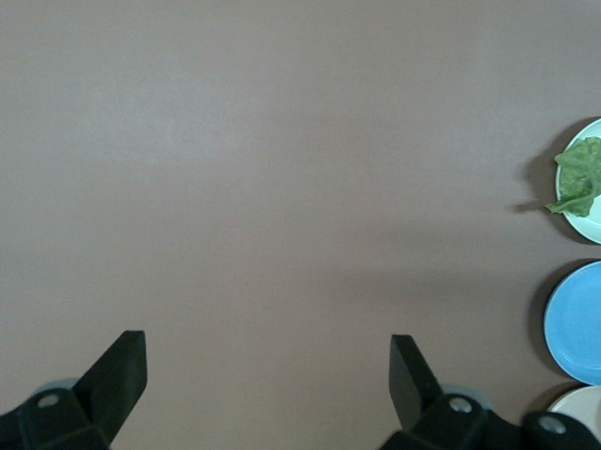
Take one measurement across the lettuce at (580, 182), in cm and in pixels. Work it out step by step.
Physical span ≈ 11.4 cm
Endpoints: (574, 214), (589, 137)
Apparent span = sqrt((589 - 574)^2 + (214 - 137)^2) = 78 px
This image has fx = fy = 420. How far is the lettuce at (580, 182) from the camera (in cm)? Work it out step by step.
Depth = focal length * physical span / apparent span = 420 * 11.4 / 78 = 61.4 cm
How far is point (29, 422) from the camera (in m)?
0.10
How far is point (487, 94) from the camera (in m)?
0.62
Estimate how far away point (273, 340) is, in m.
0.65
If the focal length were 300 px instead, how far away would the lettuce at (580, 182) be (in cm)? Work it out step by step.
Depth = focal length * physical span / apparent span = 300 * 11.4 / 78 = 43.8 cm
